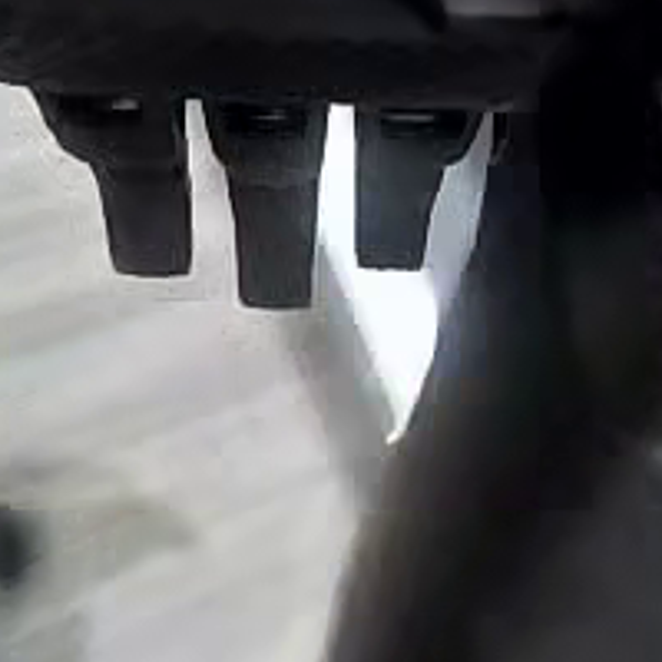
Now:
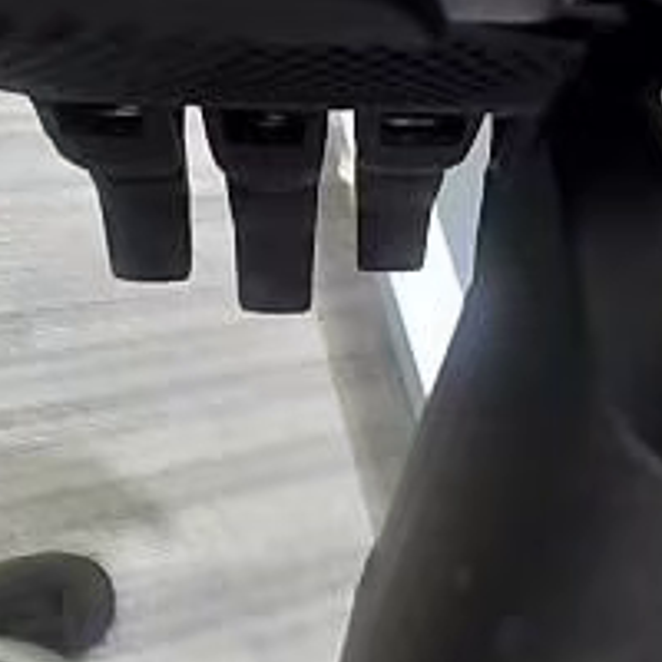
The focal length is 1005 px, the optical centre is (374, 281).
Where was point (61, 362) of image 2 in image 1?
out of view
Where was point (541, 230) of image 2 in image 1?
on the gripper
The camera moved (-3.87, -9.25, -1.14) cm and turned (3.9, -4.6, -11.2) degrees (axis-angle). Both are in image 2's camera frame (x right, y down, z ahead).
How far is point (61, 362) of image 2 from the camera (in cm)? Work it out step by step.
In image 1: out of view, so can't triangulate
Estimated depth ≈ 61.4 cm
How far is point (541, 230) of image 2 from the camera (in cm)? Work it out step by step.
In image 1: it moves with the camera, so can't triangulate
Estimated depth ≈ 8.2 cm
